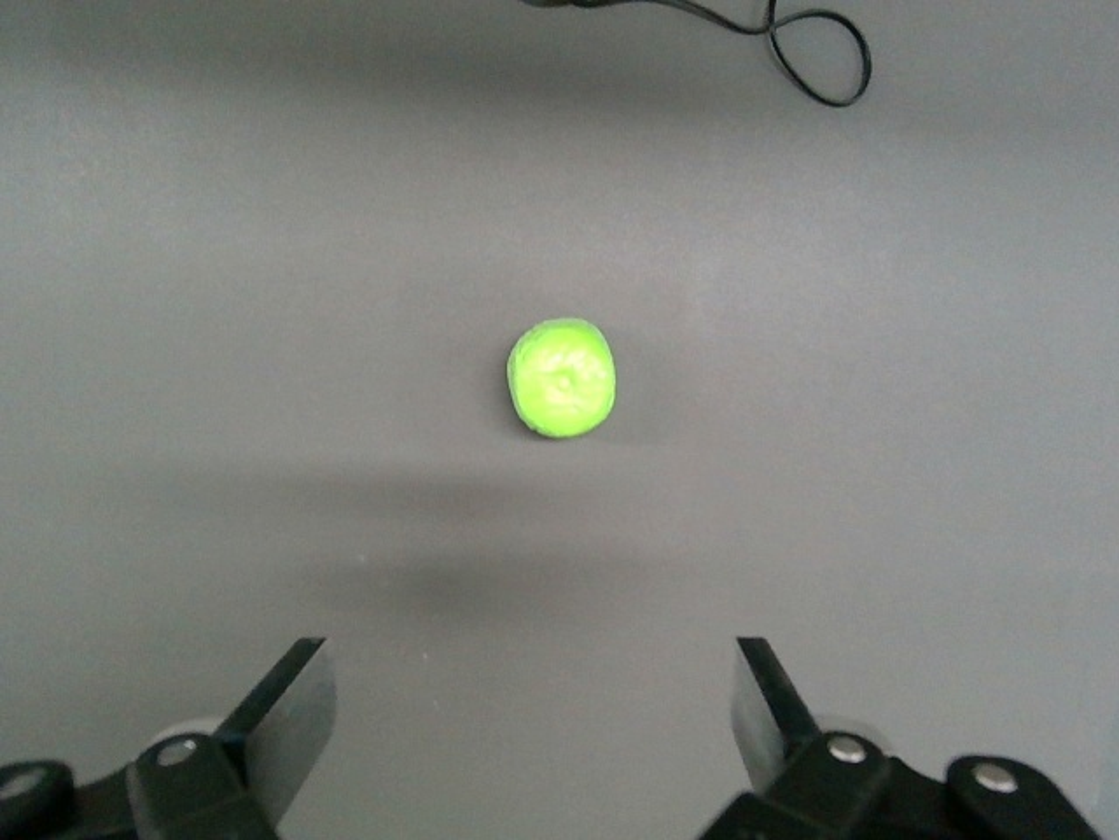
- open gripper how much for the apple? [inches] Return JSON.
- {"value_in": 2.5}
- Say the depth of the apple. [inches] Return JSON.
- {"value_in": 15.2}
